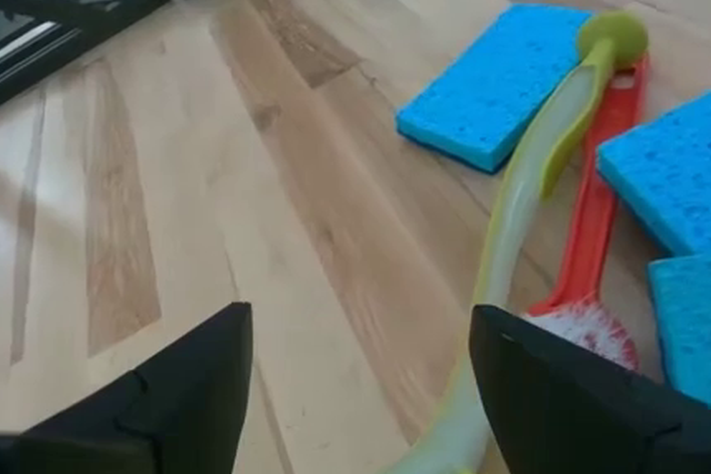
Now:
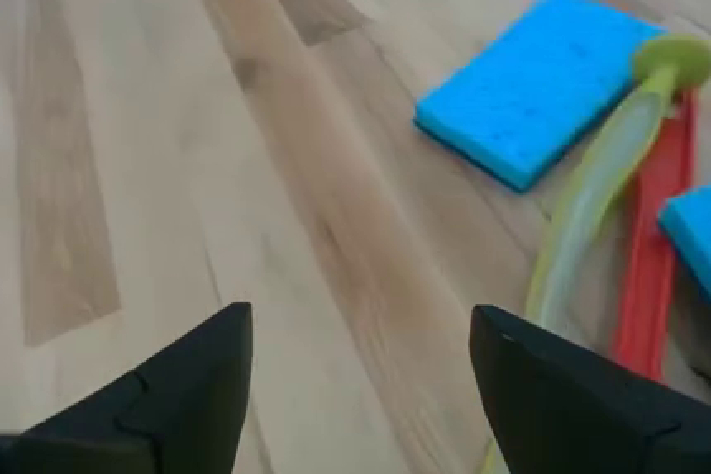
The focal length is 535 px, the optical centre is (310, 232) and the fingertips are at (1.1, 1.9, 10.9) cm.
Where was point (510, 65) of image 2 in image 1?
[474, 69]
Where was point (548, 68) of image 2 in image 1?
[507, 66]
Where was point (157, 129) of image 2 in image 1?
[192, 174]
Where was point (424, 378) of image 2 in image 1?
[407, 340]
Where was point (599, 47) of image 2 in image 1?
[553, 40]
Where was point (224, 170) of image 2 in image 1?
[244, 197]
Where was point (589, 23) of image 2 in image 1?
[543, 23]
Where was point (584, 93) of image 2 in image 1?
[539, 79]
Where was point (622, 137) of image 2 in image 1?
[561, 106]
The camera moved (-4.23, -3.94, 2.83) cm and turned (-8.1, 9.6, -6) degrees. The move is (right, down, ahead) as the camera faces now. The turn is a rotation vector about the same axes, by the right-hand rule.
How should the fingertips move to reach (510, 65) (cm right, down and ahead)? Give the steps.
Same point in image 1: (474, 69)
Lens distortion: small
Without the rotation = (474, 69) rotated by (8.1, -9.6, 6) degrees = (406, 5)
Disparity in x = 406 - 510 = -104 px
Pixels from centre = 406 - 310 = 96 px
Depth = (focal length * move right - pixels from centre * move ahead) / disparity = (535 * (-4.23) - 96 * 2.83) / (-104) = (-2263.05 - 271.68) / (-104) = -2534.73 / (-104) = 24.4 cm
Right of the camera = (x - centre x) * depth / focal length = (510 - 310) * 24.4 / 535 = 9.1 cm
Down from the camera = (y - centre y) * depth / focal length = (65 - 232) * 24.4 / 535 = -7.6 cm
From the fingertips = (right, down, depth) - fingertips = (9.1, -7.6, 24.4) - (1.1, 1.9, 10.9) = (8.0, -9.5, 13.5) cm
Between the fingers? no
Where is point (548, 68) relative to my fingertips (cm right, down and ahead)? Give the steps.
Same point in image 1: (507, 66)
Lens distortion: small
Without the rotation = (507, 66) rotated by (8.1, -9.6, 6) degrees = (438, 7)
Disparity in x = 438 - 548 = -110 px
Pixels from centre = 438 - 310 = 128 px
Depth = (focal length * move right - pixels from centre * move ahead) / disparity = (535 * (-4.23) - 128 * 2.83) / (-110) = (-2263.05 - 362.24) / (-110) = -2625.29 / (-110) = 23.9 cm
Right of the camera ≈ 10.7 cm
Down from the camera ≈ -7.4 cm
From the fingertips = (right, down, depth) - fingertips = (10.7, -7.4, 23.9) - (1.1, 1.9, 10.9) = (9.6, -9.3, 13.0) cm
Between the fingers? no
